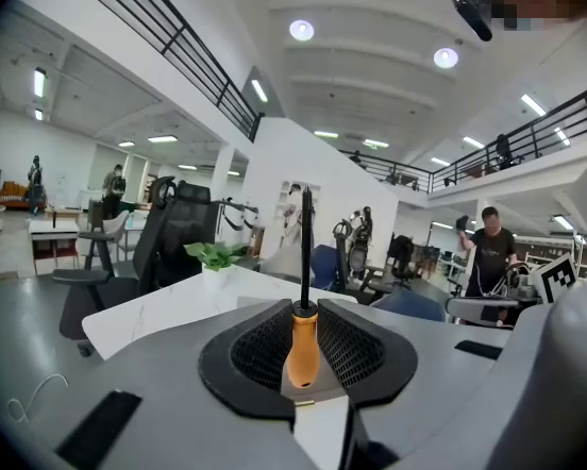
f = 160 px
(1) I'd like the distance from the camera to pixel x=244, y=76. Report lengths in feet.
Solution: Pixel x=244, y=76 appears at a camera distance of 9.0 feet.
(2) Please tell me the depth of the orange handle located at x=299, y=349 as seen from the camera. Report lengths in feet.
Solution: The z-distance from the camera to the orange handle located at x=299, y=349 is 0.3 feet.
(3) how far away is pixel x=264, y=77 from the camera in this shot
Report lengths in feet.
Solution: The camera's distance to pixel x=264, y=77 comes out to 10.8 feet.
(4) In three-dimensional space, how far apart are pixel x=244, y=76 and pixel x=332, y=315 (feet)?
Solution: Measured point to point, pixel x=244, y=76 and pixel x=332, y=315 are 15.8 feet apart.
(5) Ranking pixel x=291, y=288 and pixel x=332, y=315 by distance from the camera, which comes out farther?
Solution: Of pixel x=291, y=288 and pixel x=332, y=315, the more remote from the camera is pixel x=291, y=288.
(6) The orange handle located at x=299, y=349 is how far from pixel x=291, y=288 (feet)?
Solution: The distance of pixel x=291, y=288 from the orange handle located at x=299, y=349 is about 2.2 feet.
(7) Measure how far pixel x=334, y=275 and pixel x=264, y=77 are from each other. Report lengths in feet.
Solution: The straight-line distance between pixel x=334, y=275 and pixel x=264, y=77 is 17.3 feet.
